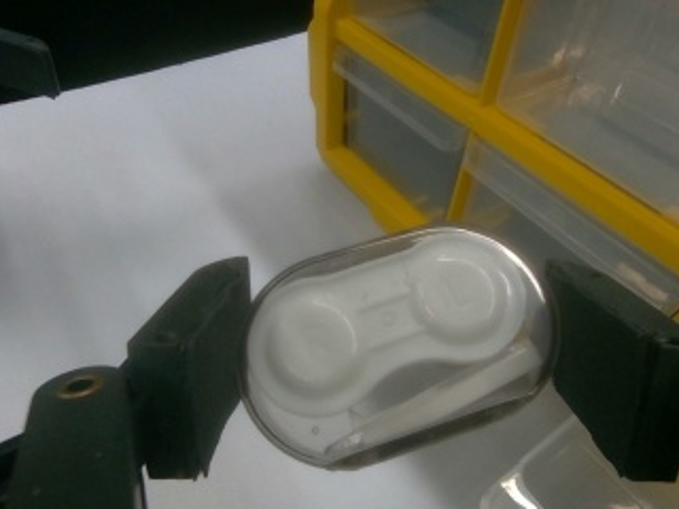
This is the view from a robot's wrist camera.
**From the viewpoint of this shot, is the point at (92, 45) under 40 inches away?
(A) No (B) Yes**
(B)

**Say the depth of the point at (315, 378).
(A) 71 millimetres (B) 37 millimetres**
(A)

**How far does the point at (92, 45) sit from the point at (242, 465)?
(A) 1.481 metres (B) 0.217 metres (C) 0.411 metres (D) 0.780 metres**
(C)

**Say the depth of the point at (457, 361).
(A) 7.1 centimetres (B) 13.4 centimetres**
(A)

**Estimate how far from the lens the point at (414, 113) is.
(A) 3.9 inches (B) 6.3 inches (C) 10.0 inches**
(C)

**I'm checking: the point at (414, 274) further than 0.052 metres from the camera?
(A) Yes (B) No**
(A)

